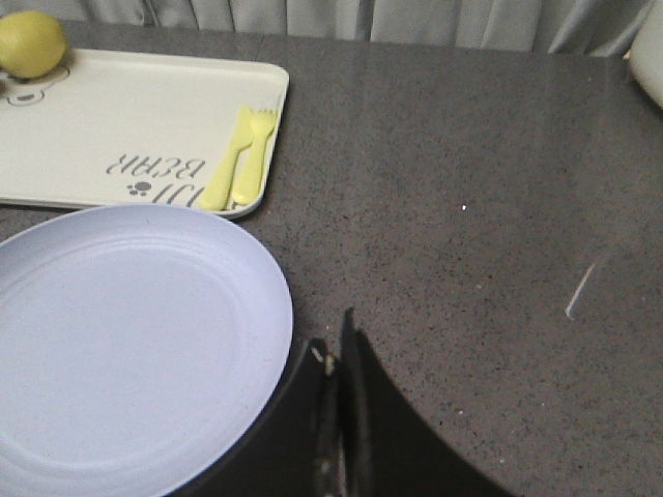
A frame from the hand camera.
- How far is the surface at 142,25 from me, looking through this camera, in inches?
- 26.9 in
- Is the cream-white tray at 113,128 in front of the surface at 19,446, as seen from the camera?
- no
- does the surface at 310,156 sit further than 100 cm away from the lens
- no
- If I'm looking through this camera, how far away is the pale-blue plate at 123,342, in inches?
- 13.4 in
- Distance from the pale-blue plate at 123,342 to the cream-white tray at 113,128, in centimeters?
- 25.4 cm
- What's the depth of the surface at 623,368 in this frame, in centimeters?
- 34.6 cm
